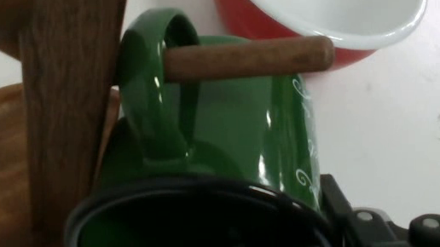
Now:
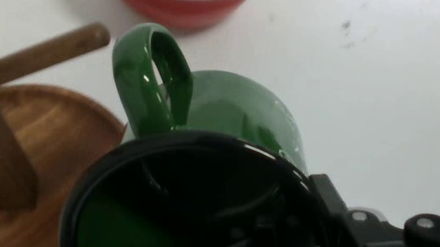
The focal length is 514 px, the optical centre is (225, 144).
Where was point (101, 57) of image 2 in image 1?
hidden
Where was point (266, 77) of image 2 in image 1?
[356, 150]
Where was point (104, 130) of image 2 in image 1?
hidden
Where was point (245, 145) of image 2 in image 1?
moved
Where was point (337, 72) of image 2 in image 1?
[430, 166]
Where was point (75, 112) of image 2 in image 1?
hidden
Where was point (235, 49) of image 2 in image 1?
[327, 110]
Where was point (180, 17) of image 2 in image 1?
hidden
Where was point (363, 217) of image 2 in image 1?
on the gripper
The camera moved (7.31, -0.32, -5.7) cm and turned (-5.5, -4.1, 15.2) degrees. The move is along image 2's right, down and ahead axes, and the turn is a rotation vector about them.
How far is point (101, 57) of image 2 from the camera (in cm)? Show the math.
Match in image 1: hidden, so can't triangulate
Estimated depth ≈ 37.4 cm
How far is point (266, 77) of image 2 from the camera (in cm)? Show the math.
Match in image 1: (356, 150)
Lens distortion: small
With the camera's turn undone = (356, 150) rotated by (5.5, 4.1, -15.2) degrees = (387, 60)
Parallax in x = 387 − 266 = 121 px
Pixels from centre = 387 − 225 = 162 px
Depth = (focal length × move right − pixels from centre × move ahead) ÷ parallax = (514 × 7.31 − 162 × (-5.7)) ÷ 121 = (3757.34 − (-923.4)) ÷ 121 = 4680.74 ÷ 121 = 38.7 cm
